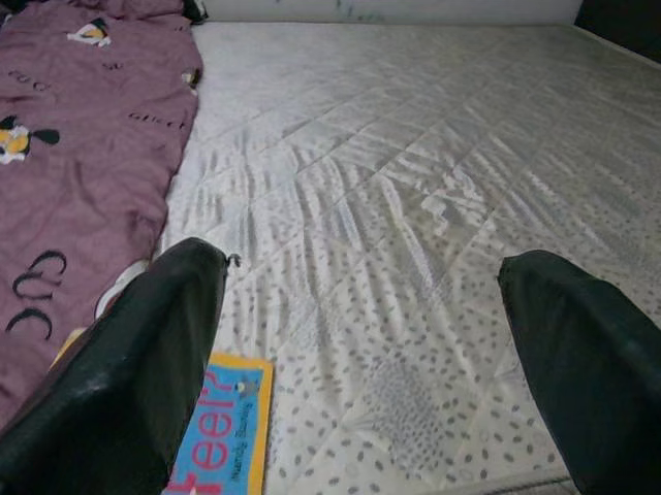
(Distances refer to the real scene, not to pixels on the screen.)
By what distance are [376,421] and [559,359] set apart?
32.8 cm

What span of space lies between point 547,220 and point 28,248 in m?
0.68

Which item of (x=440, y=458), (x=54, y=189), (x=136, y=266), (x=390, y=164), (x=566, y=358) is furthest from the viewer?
(x=390, y=164)

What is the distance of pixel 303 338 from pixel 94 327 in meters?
0.39

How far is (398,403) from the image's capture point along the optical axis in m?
0.39

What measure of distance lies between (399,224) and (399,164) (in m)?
0.16

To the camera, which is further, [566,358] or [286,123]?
[286,123]

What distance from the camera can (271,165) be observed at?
0.68 m

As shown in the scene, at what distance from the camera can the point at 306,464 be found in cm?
34.7

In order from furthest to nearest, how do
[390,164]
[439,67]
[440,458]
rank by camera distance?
[439,67], [390,164], [440,458]

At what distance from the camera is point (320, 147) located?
732 mm

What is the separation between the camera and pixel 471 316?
0.47 m

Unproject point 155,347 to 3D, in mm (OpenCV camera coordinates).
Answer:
(-26, 15, 63)

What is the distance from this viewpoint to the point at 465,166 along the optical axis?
713 mm

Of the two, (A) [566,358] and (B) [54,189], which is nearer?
(A) [566,358]

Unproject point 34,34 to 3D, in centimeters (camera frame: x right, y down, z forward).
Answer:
(-66.5, -47.3, 94.1)

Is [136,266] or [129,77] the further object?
[129,77]

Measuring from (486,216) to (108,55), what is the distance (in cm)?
85.4

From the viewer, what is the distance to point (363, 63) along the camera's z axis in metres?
1.06

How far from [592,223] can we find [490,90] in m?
0.50

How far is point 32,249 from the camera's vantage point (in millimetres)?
470

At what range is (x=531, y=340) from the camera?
0.09m

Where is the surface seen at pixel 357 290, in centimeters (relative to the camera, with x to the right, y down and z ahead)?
(3.2, 5.4, 49.1)
